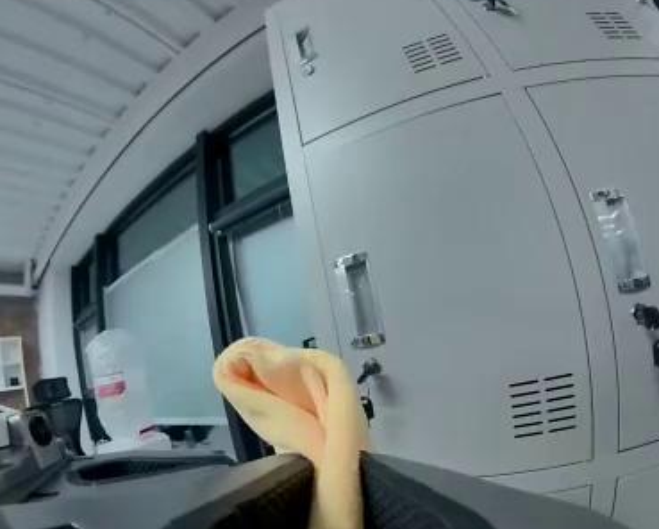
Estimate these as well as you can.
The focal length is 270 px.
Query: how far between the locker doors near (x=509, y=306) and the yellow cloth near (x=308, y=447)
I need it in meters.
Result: 0.24 metres.
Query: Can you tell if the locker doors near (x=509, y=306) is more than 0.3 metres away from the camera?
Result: Nope.
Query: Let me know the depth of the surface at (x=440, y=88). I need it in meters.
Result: 0.31 metres.
